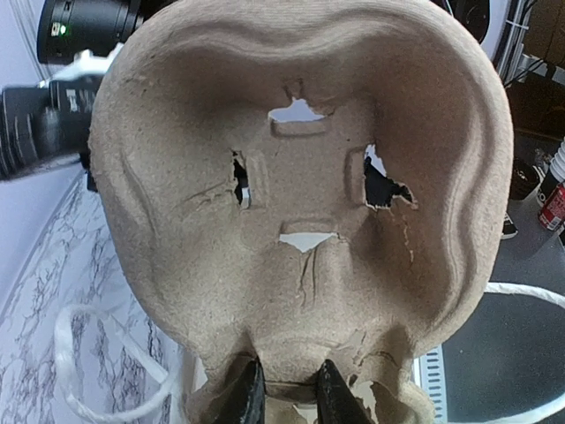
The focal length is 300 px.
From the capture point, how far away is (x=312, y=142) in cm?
10.3

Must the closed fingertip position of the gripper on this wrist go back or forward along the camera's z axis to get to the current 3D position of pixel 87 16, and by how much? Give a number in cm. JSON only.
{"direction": "forward", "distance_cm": 2.2}

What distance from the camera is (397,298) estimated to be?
3.57 inches

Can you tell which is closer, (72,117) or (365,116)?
(72,117)

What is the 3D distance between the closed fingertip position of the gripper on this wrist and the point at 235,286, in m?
0.036

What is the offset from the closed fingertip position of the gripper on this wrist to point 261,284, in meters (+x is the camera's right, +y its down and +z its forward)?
(-0.010, -0.030, 0.007)

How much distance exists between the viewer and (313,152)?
4.11 inches

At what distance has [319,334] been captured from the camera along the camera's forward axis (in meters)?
0.084

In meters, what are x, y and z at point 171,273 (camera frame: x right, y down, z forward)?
(-0.035, 0.016, 0.083)

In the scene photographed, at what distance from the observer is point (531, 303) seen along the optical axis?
400mm

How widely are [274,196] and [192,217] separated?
0.112 feet

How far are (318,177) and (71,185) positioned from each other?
807mm

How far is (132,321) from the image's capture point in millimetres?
421

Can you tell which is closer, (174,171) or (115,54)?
(174,171)

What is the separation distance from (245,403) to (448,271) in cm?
6.4

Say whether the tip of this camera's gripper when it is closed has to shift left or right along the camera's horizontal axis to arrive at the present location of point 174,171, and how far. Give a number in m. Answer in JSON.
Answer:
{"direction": "left", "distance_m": 0.033}

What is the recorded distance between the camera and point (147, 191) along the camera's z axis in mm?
73

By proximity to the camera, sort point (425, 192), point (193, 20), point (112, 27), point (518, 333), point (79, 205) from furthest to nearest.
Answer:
1. point (79, 205)
2. point (518, 333)
3. point (112, 27)
4. point (425, 192)
5. point (193, 20)

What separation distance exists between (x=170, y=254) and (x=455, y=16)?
334 mm

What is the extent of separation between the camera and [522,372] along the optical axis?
32.8cm

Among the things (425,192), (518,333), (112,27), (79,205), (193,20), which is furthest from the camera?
(79,205)

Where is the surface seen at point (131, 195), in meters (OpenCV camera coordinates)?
(-0.041, -0.006, 0.070)

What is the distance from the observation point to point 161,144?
0.075 m

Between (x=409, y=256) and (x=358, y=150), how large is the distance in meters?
0.041

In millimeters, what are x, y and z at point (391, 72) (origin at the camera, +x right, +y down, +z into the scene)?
(27, -38, 69)

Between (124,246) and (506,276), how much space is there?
1.927 ft
